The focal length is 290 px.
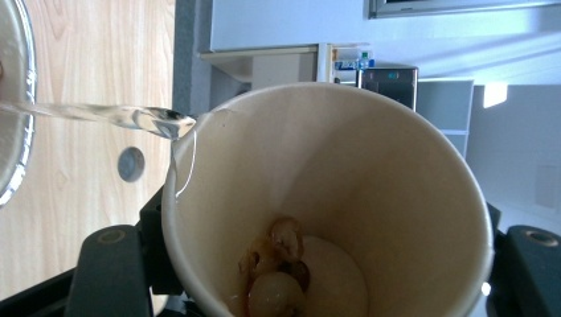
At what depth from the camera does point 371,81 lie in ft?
5.82

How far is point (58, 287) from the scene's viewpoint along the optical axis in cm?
6.3

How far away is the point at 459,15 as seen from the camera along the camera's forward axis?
4.081ft

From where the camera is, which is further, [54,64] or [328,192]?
[54,64]

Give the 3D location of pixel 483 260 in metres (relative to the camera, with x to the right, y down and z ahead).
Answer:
(0.044, 0.022, 0.061)

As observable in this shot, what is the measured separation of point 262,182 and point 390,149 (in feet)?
0.17

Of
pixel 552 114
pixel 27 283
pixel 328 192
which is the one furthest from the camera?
pixel 552 114

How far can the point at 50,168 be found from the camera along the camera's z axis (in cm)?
29.1

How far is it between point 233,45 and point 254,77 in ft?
0.68

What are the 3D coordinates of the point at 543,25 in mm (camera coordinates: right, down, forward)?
(1085, -549, 1175)

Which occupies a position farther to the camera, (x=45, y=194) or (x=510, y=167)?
(x=510, y=167)

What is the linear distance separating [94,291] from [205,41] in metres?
1.72

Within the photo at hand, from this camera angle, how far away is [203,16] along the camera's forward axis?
157.8cm

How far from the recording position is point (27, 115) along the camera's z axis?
0.15m

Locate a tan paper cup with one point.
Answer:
(331, 198)

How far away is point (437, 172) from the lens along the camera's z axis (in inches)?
3.29

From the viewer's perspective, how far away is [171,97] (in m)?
0.46

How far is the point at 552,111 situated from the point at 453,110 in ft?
2.57
